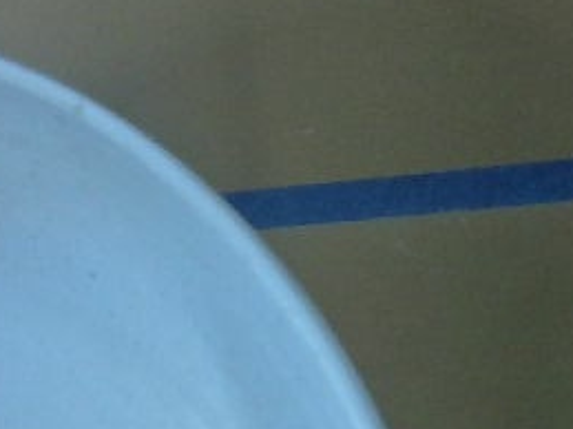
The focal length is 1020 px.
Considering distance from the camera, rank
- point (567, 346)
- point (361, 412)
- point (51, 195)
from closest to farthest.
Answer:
point (361, 412) → point (51, 195) → point (567, 346)

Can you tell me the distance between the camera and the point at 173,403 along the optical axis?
6.13 inches

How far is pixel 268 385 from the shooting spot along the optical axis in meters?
0.145

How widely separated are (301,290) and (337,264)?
0.052 ft

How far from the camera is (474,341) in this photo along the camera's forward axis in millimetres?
247

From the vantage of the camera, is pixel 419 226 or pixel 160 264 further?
pixel 419 226

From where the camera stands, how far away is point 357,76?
0.252 m

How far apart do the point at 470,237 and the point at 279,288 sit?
117 mm

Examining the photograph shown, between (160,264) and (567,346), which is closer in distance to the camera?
(160,264)

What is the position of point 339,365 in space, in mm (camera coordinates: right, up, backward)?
(7, -20, -134)

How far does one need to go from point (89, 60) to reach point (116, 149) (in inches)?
5.11

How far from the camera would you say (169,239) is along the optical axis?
0.147 metres

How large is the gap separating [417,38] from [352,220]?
4.6cm

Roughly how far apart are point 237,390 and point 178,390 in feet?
0.036

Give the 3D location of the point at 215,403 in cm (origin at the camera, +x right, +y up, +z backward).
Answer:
(-1.1, -2.8, -15.2)

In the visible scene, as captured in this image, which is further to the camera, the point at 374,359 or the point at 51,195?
the point at 374,359

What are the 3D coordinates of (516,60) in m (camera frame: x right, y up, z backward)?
(0.054, 0.036, -0.242)

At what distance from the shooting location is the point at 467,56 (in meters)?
0.245

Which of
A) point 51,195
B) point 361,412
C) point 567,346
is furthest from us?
point 567,346

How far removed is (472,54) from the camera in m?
0.245

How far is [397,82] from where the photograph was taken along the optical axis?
0.250 m

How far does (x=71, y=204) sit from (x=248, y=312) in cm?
3.2

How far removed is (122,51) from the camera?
267 millimetres
